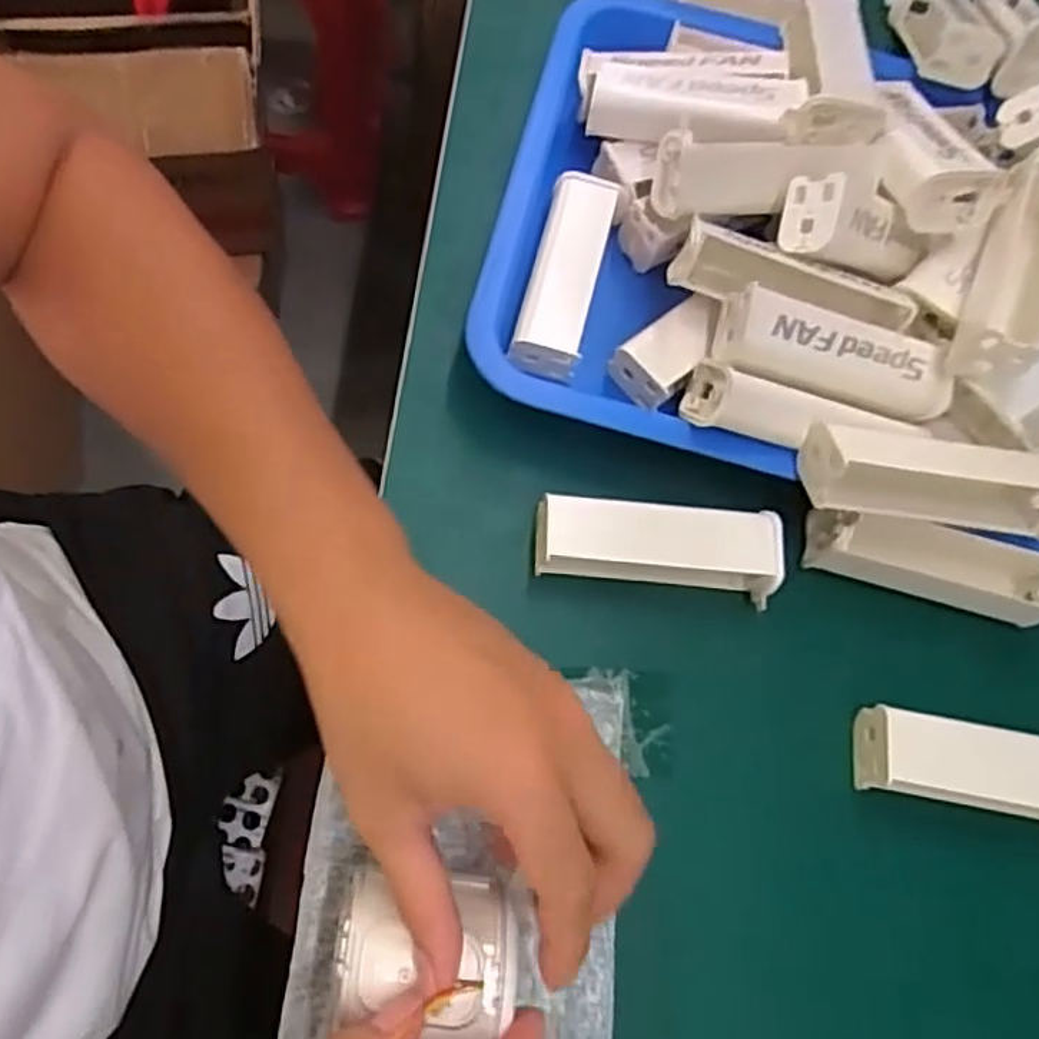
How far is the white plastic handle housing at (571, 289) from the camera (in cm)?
42.5
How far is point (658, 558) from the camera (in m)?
0.368
